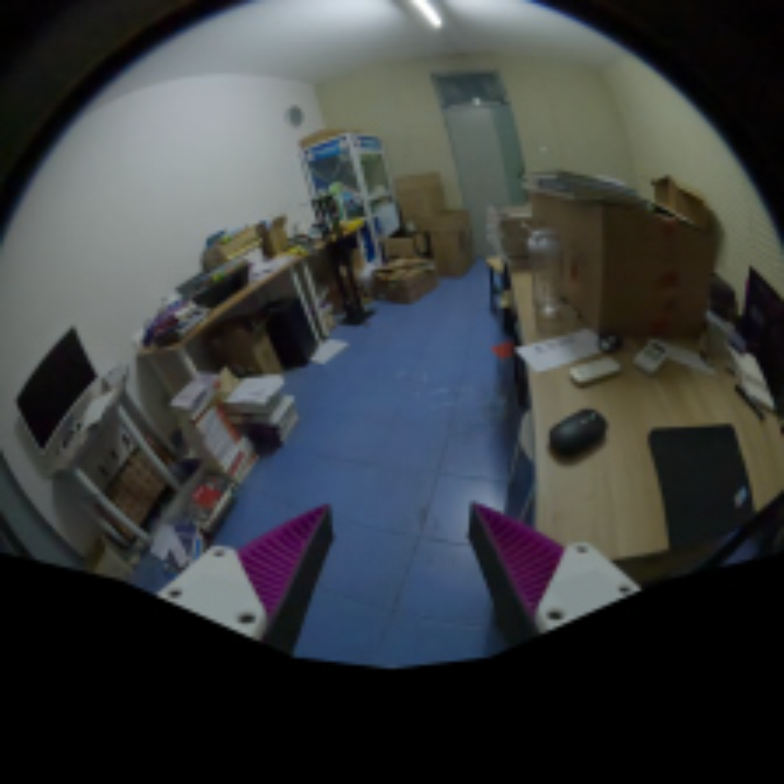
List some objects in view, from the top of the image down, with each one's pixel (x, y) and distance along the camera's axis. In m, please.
1. stack of books: [554, 183]; 0.457 m
2. large cardboard box: [418, 197]; 2.781 m
3. clear plastic bottle: [544, 246]; 0.569 m
4. large cardboard box: [453, 253]; 2.950 m
5. large cardboard box: [404, 281]; 2.622 m
6. white paper sheet: [330, 348]; 2.354 m
7. large cardboard box: [243, 348]; 1.857 m
8. white paper sheet: [561, 351]; 0.562 m
9. white remote control: [600, 369]; 0.477 m
10. stack of books: [260, 407]; 1.455 m
11. black computer mouse: [579, 432]; 0.368 m

